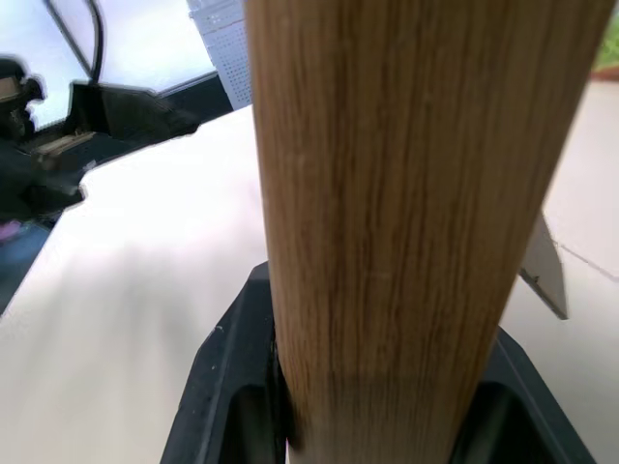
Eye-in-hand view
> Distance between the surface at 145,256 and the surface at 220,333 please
roughly 12.1 in
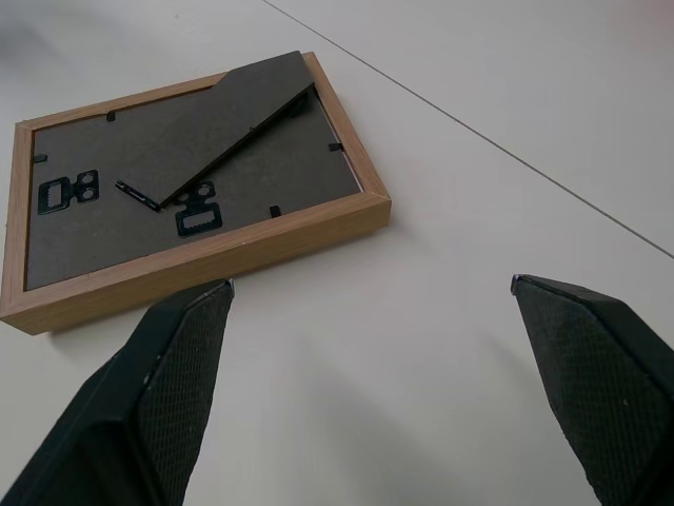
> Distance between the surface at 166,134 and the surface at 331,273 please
roughly 4.1 in
